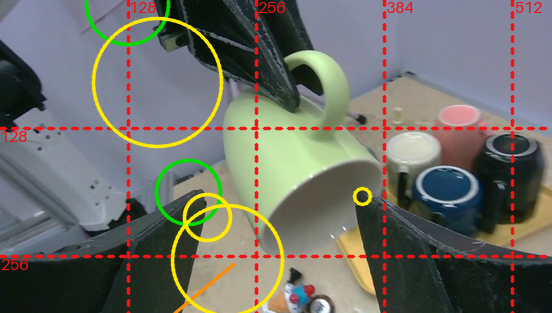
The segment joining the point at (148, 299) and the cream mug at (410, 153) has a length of 428 mm.
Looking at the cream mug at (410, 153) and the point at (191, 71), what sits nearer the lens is the cream mug at (410, 153).
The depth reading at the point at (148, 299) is 90 mm.
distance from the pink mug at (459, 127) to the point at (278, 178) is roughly 400 mm
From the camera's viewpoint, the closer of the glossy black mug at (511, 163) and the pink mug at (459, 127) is the glossy black mug.
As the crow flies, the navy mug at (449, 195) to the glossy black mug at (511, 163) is 80 mm.
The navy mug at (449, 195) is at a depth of 358 mm.
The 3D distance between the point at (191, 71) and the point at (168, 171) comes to 288 mm.
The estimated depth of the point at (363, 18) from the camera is 738 mm.
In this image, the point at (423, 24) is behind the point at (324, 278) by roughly 265 mm.
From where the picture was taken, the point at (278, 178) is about 133 mm away.
